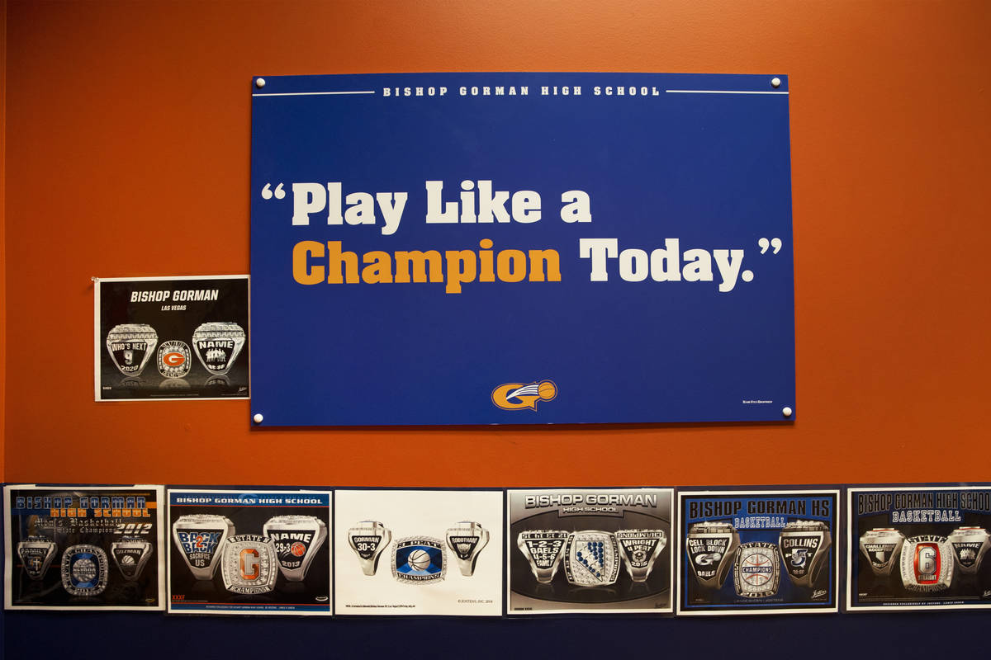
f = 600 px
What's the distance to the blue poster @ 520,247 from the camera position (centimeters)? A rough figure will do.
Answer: Maybe 102 cm.
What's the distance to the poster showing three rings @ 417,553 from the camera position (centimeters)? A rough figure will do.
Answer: Maybe 102 cm.
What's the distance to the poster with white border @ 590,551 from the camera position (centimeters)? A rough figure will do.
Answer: Maybe 102 cm.
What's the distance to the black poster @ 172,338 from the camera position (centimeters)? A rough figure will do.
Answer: Maybe 103 cm.
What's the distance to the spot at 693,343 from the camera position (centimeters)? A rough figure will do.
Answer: Maybe 102 cm.
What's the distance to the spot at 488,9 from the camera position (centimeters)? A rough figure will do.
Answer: Maybe 105 cm.
